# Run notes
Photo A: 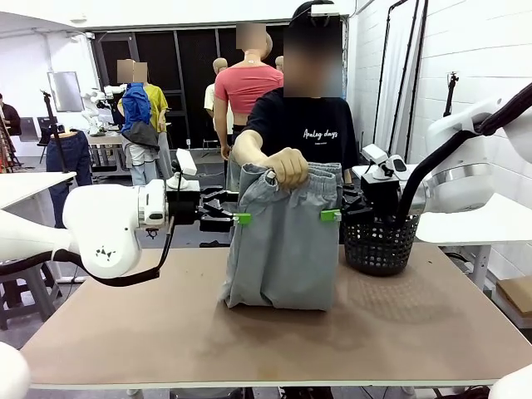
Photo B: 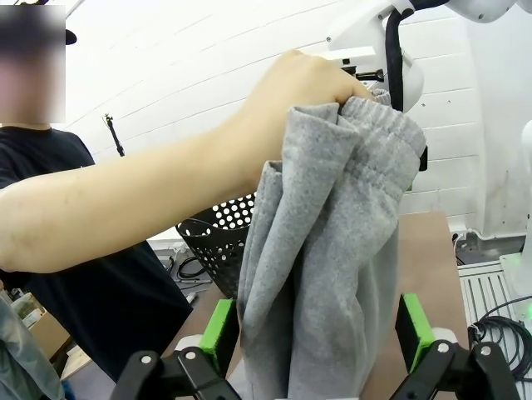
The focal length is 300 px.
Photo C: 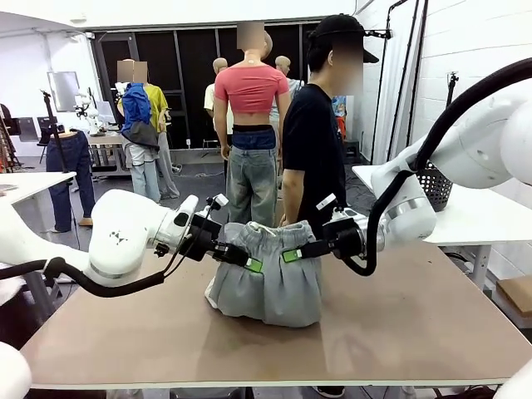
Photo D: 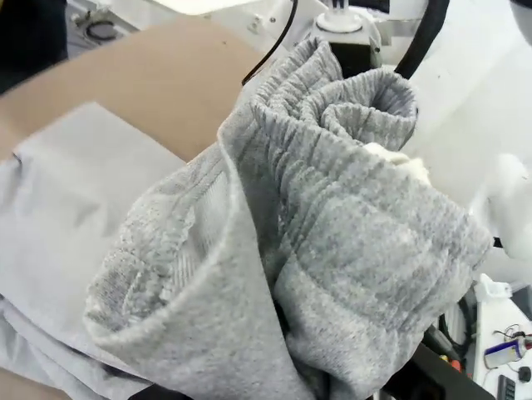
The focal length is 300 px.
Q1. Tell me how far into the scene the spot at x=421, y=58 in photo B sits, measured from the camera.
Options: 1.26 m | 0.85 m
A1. 1.26 m

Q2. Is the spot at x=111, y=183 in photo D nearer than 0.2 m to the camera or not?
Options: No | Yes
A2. No

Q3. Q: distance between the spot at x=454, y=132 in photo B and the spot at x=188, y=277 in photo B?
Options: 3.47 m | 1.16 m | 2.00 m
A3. 2.00 m

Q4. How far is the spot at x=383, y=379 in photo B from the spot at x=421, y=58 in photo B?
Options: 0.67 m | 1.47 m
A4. 1.47 m

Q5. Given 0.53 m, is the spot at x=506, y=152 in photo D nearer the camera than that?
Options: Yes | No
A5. No

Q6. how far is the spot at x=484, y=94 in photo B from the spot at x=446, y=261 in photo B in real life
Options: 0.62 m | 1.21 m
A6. 1.21 m

